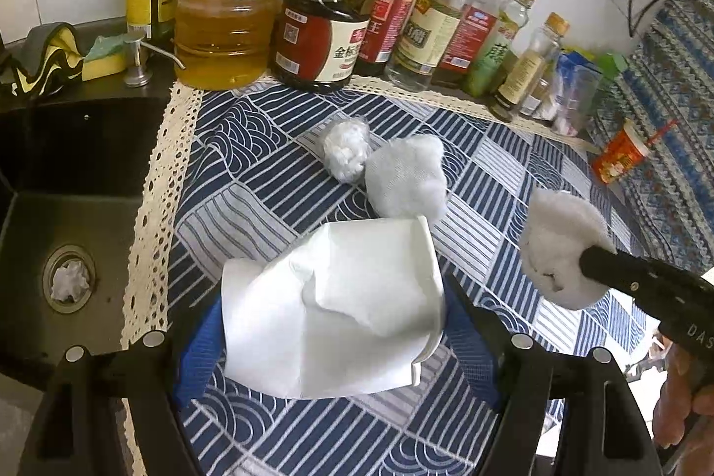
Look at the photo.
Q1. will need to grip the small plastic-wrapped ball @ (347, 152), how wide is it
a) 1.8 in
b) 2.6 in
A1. a)

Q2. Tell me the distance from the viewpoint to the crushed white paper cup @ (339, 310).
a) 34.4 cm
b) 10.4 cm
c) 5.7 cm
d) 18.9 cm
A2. b)

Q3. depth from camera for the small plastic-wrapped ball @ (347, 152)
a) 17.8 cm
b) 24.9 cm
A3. b)

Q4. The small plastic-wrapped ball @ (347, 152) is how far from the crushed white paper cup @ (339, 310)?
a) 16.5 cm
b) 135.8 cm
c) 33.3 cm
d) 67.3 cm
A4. a)

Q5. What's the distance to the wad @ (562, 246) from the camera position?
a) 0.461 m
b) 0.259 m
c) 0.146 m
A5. c)

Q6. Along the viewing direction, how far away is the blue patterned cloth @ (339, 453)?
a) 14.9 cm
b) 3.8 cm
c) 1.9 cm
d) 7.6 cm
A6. a)

